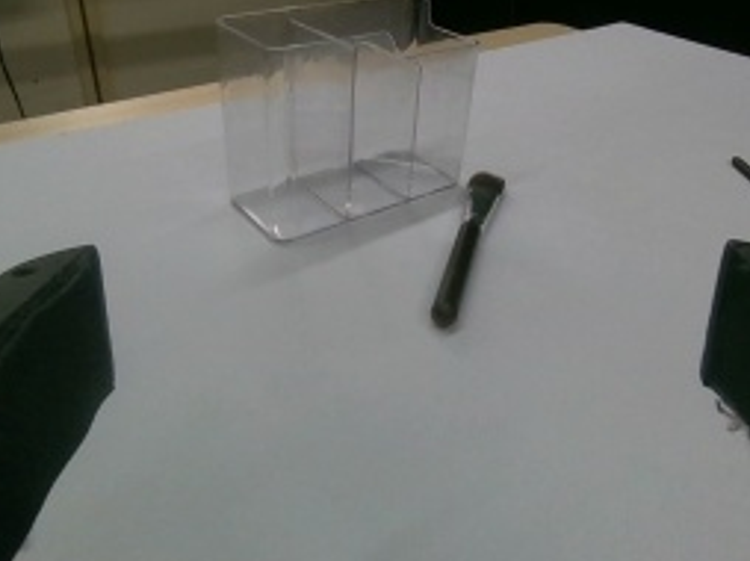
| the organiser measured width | 134 millimetres |
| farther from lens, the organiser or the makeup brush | the makeup brush |
